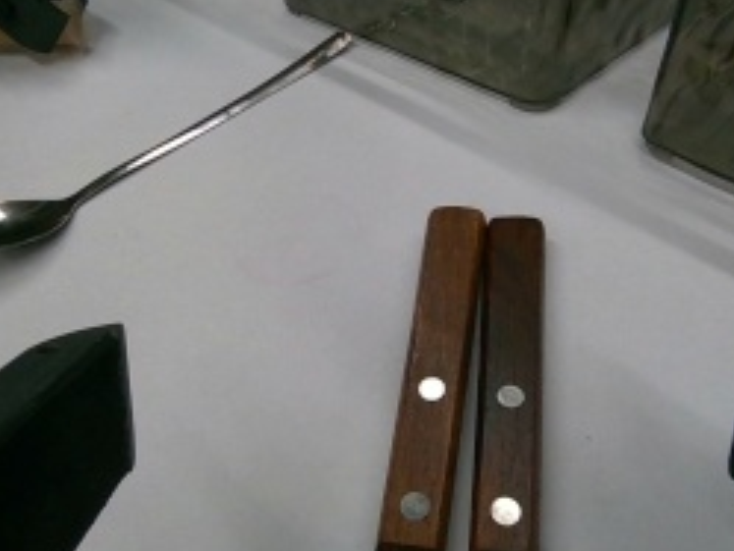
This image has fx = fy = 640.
Does the camera see point x=346, y=369 from a shorter distance than point x=45, y=384?
Options: No | Yes
No
Can you measure point x=45, y=384 to point x=328, y=316?
Options: 4 centimetres | 10 centimetres | 6 centimetres | 17 centimetres
10 centimetres
Which is closer to where the photo was taken from, point x=440, y=172 or point x=328, y=316?
Options: point x=440, y=172 | point x=328, y=316
point x=328, y=316
If I'm looking through this camera, how far away is point x=673, y=499?
Options: 26 centimetres | 13 centimetres | 6 centimetres | 53 centimetres
13 centimetres
